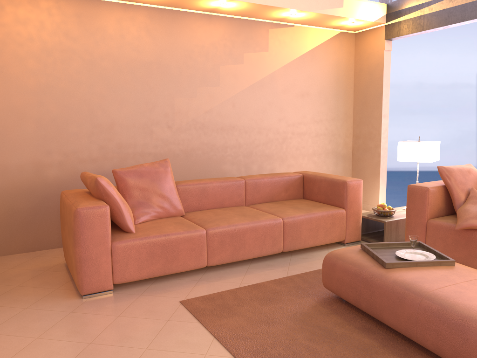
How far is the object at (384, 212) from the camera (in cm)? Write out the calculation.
Endpoints: (372, 208), (395, 211)
Real size ≈ 24.4 cm
Size in pixels = sqrt((395 - 372)^2 + (211 - 208)^2) = 23 px
Focal length ≈ 410 px
Depth = focal length * real size / size in pixels = 410 * 24.4 / 23 = 435.0 cm
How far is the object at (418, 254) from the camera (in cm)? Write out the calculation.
Endpoints: (395, 253), (436, 256)
Real size ≈ 26.3 cm
Size in pixels = sqrt((436 - 395)^2 + (256 - 253)^2) = 41 px
Depth = focal length * real size / size in pixels = 410 * 26.3 / 41 = 263.0 cm
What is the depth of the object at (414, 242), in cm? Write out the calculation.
Endpoints: (413, 235), (413, 248)
Real size ≈ 9.4 cm
Size in pixels = 248 - 235 = 13 px
Depth = focal length * real size / size in pixels = 410 * 9.4 / 13 = 296.5 cm
